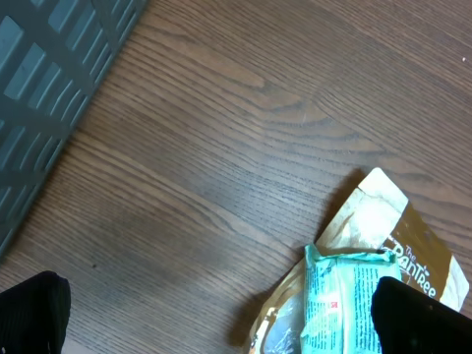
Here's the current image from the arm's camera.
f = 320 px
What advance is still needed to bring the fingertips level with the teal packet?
0.120 m more.

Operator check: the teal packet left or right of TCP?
Going by the photo, right.

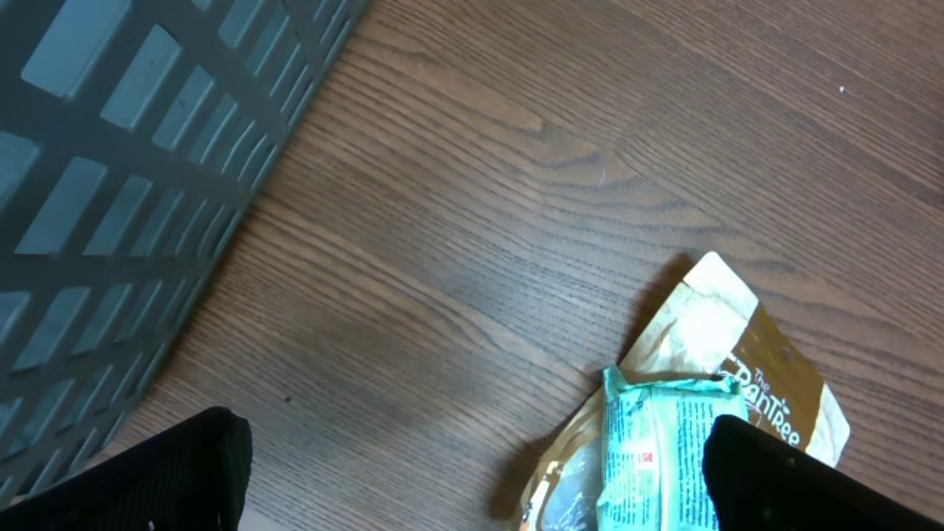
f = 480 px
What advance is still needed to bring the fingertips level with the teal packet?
0.120 m more.

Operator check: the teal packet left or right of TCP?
Going by the photo, right.

